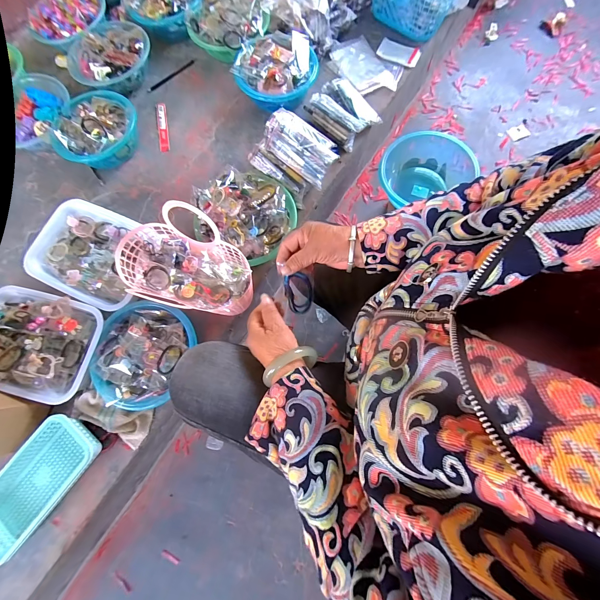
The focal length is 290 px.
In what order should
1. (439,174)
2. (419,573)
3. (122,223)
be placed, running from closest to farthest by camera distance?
1. (419,573)
2. (122,223)
3. (439,174)

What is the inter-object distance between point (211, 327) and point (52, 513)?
1.597 ft

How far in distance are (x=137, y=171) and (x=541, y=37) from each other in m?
1.62

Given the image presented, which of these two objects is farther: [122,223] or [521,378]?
[122,223]

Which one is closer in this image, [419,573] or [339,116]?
[419,573]

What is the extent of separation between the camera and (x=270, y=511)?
0.75m

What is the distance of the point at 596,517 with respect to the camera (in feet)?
0.33

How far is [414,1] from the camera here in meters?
0.82

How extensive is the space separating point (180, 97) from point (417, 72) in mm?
751

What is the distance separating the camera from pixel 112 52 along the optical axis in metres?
0.82

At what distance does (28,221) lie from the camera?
0.79 metres

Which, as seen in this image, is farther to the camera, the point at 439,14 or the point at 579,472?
the point at 439,14

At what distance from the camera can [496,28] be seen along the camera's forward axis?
115.3 centimetres

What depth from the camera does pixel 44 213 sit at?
793 mm

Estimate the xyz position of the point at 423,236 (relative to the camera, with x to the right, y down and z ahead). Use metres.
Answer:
(0.155, -0.079, 0.358)

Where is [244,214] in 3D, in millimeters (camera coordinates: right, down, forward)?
(-130, -201, 671)

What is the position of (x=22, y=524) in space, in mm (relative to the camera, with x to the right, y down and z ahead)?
(-570, 461, 586)

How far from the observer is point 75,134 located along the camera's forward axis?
74.7cm

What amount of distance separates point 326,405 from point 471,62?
56.68 inches

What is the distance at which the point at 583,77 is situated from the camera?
1.08 m

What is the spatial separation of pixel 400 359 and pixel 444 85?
131.0 cm

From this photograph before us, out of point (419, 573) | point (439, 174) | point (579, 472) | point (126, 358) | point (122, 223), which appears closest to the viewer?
point (579, 472)

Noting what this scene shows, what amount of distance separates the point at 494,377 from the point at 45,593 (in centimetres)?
99.1
